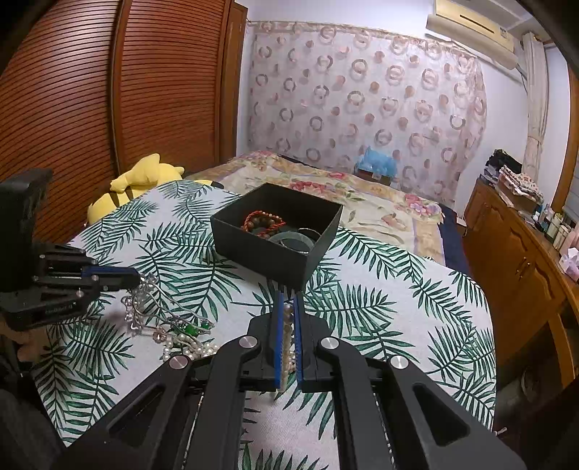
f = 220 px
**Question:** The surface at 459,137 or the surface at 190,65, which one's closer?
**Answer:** the surface at 190,65

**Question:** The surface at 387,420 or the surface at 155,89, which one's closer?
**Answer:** the surface at 387,420

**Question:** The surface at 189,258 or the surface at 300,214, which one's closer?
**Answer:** the surface at 189,258

